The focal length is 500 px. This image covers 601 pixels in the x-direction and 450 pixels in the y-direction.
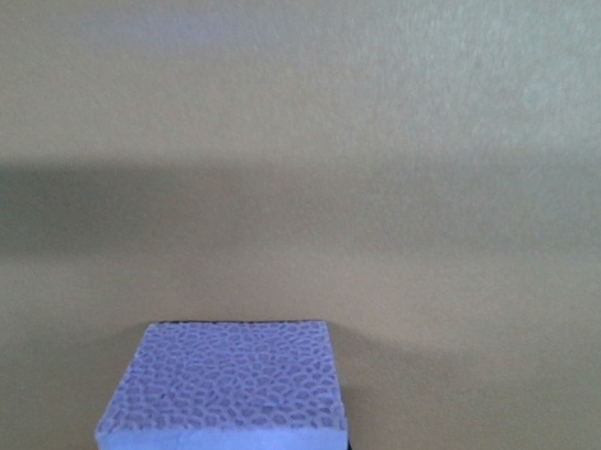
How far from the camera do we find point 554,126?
0.153 m

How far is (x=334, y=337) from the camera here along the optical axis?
0.165 m

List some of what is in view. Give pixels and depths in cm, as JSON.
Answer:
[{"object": "purple block", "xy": [225, 425], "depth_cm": 10.8}]

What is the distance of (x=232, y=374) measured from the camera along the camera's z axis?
13.0 cm

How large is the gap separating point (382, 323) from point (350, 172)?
51mm

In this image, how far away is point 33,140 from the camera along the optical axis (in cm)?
15.0

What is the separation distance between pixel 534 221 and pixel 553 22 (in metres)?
0.058

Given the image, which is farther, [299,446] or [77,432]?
[77,432]

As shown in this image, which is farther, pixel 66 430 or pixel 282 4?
pixel 66 430

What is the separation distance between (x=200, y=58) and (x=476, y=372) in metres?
0.136

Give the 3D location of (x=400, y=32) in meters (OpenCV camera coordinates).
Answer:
(0.028, -0.055, 0.147)

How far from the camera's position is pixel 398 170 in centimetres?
15.5

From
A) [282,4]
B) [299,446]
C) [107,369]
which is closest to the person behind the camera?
[299,446]

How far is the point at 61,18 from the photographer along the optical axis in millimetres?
144

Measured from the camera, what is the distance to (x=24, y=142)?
0.151 m

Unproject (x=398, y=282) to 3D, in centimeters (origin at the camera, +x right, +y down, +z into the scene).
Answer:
(3.2, 1.9, 16.2)

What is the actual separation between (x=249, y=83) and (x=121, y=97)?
0.128 feet

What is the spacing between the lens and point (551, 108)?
0.499 ft
